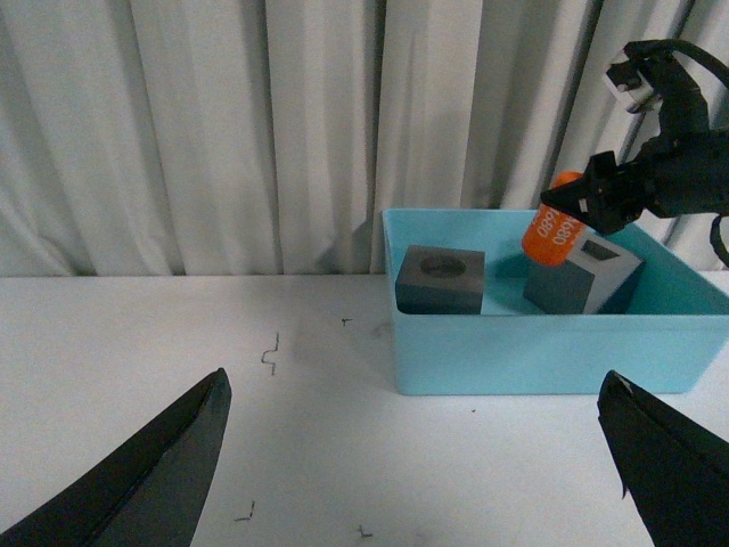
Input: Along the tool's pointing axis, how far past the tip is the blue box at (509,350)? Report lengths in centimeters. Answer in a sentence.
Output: To be level with the blue box at (509,350), the gripper must still advance 24.2 cm.
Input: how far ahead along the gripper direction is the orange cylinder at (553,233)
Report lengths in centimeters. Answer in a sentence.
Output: Along where the gripper points, the separation between its tips and the orange cylinder at (553,233) is 29.8 cm.
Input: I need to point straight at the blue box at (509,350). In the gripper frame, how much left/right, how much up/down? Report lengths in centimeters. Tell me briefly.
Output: Move 12.1 cm to the right and 18.8 cm down.
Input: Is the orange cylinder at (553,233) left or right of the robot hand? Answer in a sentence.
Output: To bring the tool in line with the orange cylinder at (553,233), nudge it right.
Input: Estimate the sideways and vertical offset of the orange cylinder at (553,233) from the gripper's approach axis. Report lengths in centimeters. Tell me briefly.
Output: It's 16.2 cm to the right and 9.9 cm down.
